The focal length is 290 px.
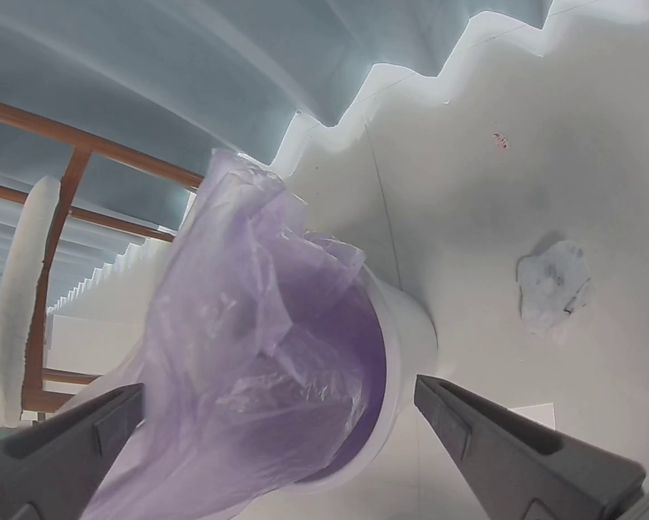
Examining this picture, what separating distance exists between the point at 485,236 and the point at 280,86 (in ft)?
1.461

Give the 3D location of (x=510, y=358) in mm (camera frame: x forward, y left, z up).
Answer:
(371, -266, -138)

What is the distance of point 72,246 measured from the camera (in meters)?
0.885

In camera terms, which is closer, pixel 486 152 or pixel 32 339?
pixel 32 339

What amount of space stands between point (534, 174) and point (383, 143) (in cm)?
30.0

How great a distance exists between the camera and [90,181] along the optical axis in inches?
21.55

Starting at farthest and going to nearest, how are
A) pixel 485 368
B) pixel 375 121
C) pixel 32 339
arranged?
1. pixel 375 121
2. pixel 485 368
3. pixel 32 339

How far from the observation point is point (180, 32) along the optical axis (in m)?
0.357

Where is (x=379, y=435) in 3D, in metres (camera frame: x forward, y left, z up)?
(0.201, -0.044, -0.131)

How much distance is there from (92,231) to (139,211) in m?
0.331

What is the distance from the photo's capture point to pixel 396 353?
0.717ft

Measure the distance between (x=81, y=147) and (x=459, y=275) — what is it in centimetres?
62.6

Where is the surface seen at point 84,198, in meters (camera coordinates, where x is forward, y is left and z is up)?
(0.560, 0.587, 0.150)

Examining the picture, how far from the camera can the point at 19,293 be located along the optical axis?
0.227 metres

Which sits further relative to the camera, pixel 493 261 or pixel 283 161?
pixel 283 161

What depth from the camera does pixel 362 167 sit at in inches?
23.71

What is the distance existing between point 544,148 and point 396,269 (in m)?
0.329

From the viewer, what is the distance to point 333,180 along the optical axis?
0.636 meters

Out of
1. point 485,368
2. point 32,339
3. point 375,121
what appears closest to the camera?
point 32,339

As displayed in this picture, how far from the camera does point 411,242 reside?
1.650 ft

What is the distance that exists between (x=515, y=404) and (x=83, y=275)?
5.817ft

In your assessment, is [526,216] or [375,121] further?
[375,121]

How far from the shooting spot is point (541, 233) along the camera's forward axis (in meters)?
0.389
